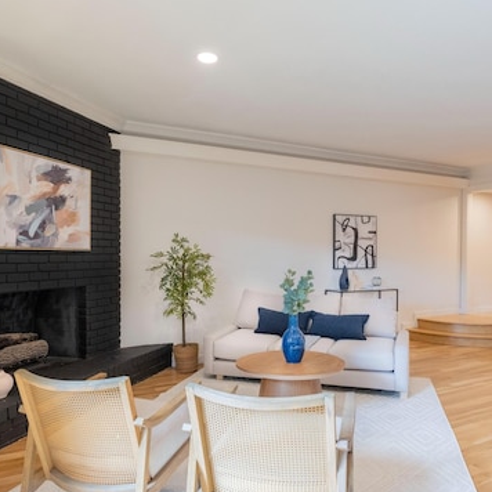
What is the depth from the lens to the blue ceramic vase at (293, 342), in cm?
339.1
